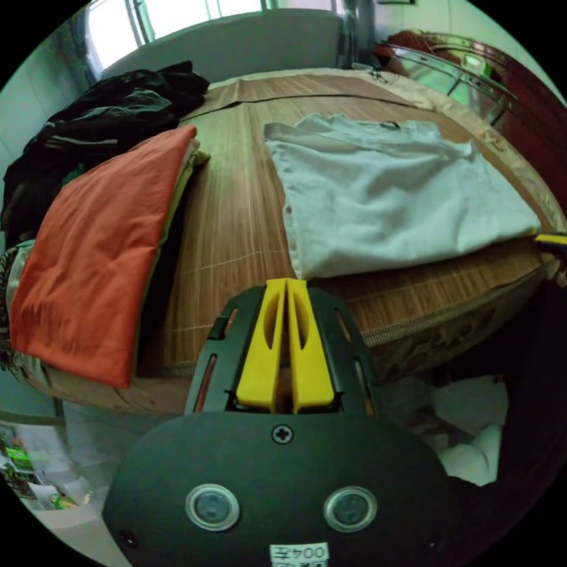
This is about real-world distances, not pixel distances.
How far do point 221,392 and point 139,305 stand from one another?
0.17 m

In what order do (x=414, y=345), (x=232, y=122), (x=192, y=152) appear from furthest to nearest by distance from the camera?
1. (x=232, y=122)
2. (x=192, y=152)
3. (x=414, y=345)

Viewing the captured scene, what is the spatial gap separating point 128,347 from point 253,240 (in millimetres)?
190

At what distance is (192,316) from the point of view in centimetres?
21.2

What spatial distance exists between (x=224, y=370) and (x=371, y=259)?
198 millimetres

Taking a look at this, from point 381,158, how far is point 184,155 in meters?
0.36

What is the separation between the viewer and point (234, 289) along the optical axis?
0.722ft

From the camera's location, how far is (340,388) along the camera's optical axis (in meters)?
0.06

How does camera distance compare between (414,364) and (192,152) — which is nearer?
(414,364)

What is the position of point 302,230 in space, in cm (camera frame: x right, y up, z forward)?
(2.3, 6.5, 22.8)

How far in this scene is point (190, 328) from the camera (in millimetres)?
206

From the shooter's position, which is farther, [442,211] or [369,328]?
[442,211]

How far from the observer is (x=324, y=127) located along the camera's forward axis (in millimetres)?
363

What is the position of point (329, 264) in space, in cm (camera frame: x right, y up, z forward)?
(5.1, 2.1, 20.8)

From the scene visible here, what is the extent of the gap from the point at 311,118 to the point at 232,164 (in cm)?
24.8

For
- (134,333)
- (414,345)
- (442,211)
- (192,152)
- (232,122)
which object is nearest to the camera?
(134,333)

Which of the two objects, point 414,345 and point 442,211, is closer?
point 414,345

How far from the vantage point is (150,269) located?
0.20 m

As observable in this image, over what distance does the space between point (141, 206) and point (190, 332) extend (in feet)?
0.62

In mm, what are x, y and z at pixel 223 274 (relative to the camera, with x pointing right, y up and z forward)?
(-75, 12, 232)

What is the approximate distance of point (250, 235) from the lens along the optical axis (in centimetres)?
25.0

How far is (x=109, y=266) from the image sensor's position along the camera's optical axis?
177 millimetres

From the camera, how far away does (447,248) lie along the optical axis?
0.21 metres
